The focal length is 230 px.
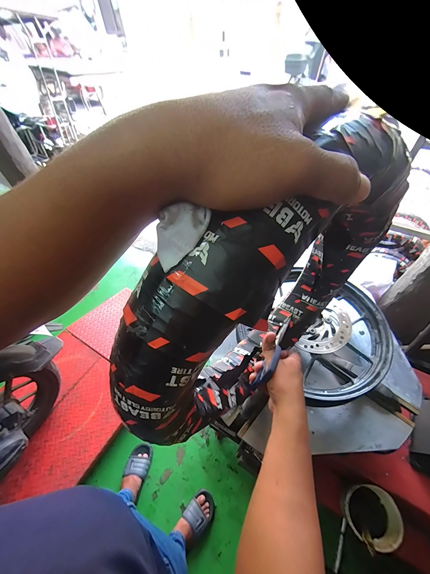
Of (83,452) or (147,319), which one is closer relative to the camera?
(147,319)

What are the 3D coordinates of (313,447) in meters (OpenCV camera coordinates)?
(0.227, 0.370, 0.539)

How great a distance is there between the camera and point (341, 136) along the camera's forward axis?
0.16 metres

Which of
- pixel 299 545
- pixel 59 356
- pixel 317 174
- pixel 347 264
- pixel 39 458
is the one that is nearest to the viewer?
pixel 317 174

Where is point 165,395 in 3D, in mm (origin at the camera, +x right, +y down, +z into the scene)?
(-38, 83, 180)

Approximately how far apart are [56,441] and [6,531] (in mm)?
1148

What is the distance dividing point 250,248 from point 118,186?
80mm

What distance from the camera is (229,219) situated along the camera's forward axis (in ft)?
0.47

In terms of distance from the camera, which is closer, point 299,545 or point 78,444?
point 299,545

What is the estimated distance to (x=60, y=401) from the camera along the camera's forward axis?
119.8cm

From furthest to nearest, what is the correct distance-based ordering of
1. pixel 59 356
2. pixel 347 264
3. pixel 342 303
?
pixel 59 356, pixel 342 303, pixel 347 264

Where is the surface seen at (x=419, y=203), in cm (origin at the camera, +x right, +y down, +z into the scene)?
(140.8, -57.5, 161.1)

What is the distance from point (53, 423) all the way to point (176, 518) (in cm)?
71.6

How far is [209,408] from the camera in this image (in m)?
0.34

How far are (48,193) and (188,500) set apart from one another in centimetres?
136.5

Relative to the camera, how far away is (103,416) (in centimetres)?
114.9

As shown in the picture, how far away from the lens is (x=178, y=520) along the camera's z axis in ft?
3.30

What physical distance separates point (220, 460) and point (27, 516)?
108.4 cm

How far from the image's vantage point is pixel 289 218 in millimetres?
145

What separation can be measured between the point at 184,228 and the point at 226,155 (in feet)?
0.16

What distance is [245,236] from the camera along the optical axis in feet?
0.47

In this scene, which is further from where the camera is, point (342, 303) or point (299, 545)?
point (342, 303)

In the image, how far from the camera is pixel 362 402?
585mm
